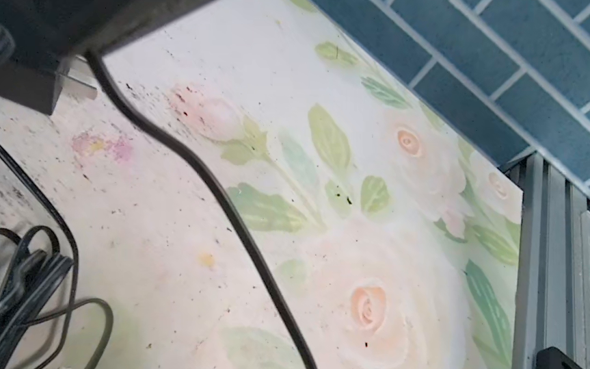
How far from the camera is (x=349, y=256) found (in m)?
0.266

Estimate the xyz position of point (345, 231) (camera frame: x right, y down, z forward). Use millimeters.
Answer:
(30, 29, 275)

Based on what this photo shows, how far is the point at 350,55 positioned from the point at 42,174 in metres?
0.257

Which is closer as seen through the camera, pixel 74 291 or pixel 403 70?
pixel 74 291

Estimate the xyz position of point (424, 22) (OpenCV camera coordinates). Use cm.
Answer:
(11.1, -12.5, 43.1)

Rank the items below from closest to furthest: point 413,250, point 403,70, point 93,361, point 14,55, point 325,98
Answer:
1. point 93,361
2. point 14,55
3. point 413,250
4. point 325,98
5. point 403,70

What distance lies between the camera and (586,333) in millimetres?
339

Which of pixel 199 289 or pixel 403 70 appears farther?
pixel 403 70

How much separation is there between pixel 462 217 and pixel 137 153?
0.238 metres

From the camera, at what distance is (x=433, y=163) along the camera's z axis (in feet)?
1.203

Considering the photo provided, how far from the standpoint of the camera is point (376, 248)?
0.922 feet

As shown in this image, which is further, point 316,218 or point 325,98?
point 325,98

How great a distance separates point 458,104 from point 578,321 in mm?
210

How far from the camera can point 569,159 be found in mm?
454

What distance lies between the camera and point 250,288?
8.61 inches

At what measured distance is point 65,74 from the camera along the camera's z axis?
0.749ft

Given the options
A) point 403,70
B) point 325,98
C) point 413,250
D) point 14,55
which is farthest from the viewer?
point 403,70

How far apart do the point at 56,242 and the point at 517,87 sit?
401 mm

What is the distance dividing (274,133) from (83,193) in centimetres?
12.3

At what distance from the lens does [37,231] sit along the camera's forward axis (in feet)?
0.592

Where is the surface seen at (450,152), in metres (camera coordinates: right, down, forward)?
(0.126, -0.020, 0.389)

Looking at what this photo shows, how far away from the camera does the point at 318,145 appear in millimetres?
305

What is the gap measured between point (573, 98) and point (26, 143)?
425 mm
